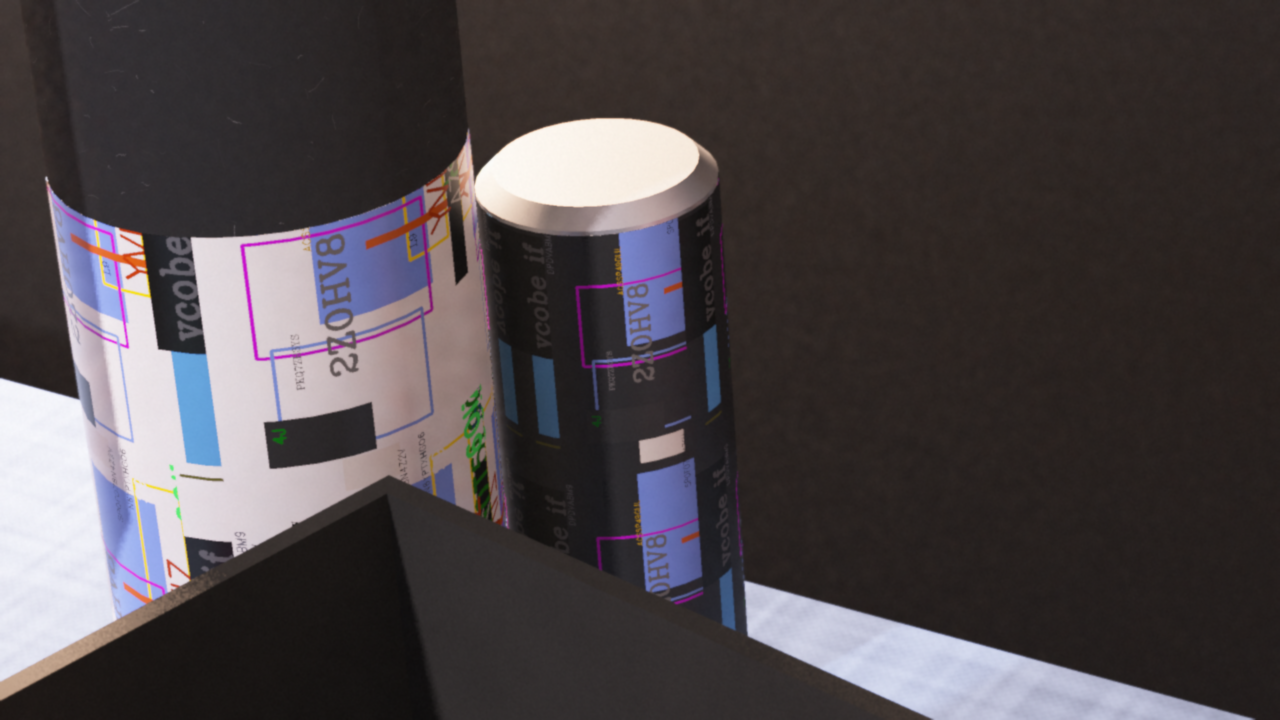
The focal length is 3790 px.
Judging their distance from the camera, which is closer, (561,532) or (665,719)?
(665,719)

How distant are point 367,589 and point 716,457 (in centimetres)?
13.1

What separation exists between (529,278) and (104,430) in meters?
0.10

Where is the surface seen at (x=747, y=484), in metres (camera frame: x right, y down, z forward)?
(0.033, 0.038, 1.148)

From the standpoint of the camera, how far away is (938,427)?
3.602ft

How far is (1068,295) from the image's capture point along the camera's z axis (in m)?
1.05

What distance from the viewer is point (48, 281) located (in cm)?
128.4

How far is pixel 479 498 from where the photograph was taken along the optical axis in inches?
31.84

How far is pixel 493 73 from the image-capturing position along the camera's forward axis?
1.13m

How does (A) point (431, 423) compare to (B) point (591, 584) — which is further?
(A) point (431, 423)

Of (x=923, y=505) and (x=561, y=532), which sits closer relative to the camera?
(x=561, y=532)

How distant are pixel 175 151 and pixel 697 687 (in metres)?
0.16

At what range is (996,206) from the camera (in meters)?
1.05

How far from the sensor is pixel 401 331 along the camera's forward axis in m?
0.77

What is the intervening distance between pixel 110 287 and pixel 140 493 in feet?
0.16

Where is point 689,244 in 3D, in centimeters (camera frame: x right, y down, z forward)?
(1.1, -2.5, 81.1)

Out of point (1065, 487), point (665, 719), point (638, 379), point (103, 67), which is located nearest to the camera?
point (665, 719)

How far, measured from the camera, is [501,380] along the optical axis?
83.4cm

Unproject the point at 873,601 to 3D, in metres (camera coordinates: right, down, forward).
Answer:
(0.070, 0.073, 1.141)

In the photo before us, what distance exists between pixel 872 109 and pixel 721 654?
41.2cm

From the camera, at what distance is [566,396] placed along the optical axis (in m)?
0.82

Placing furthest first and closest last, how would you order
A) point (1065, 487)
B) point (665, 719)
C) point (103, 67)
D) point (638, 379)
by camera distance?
point (1065, 487), point (638, 379), point (103, 67), point (665, 719)

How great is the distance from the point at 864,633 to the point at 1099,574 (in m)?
0.21
